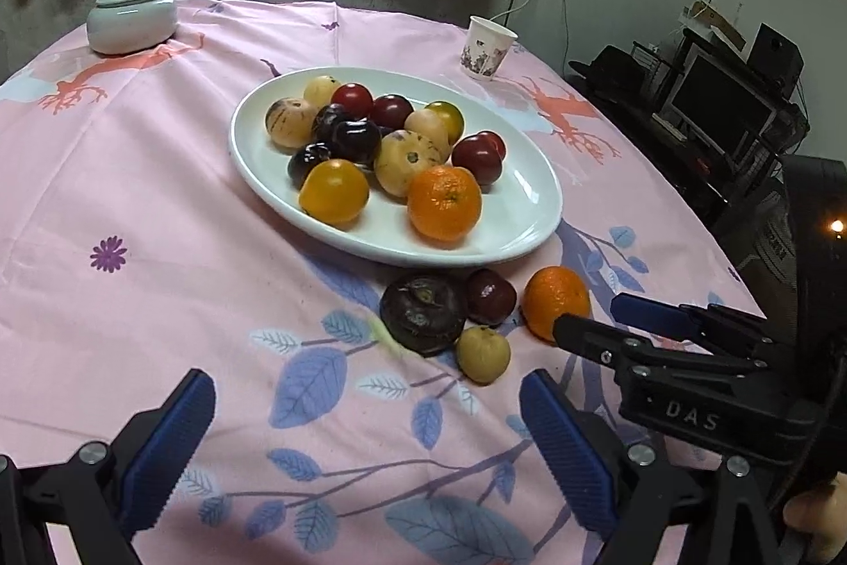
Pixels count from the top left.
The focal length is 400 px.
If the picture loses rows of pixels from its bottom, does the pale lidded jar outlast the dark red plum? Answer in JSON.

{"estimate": "yes"}

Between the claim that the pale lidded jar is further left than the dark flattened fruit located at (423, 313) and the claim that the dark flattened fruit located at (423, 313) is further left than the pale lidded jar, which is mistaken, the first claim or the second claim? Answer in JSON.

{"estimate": "the second claim"}

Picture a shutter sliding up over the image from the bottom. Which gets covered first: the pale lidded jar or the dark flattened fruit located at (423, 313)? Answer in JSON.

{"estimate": "the dark flattened fruit"}

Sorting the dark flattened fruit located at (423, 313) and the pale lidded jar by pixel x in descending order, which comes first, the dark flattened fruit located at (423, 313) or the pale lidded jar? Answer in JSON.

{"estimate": "the dark flattened fruit"}

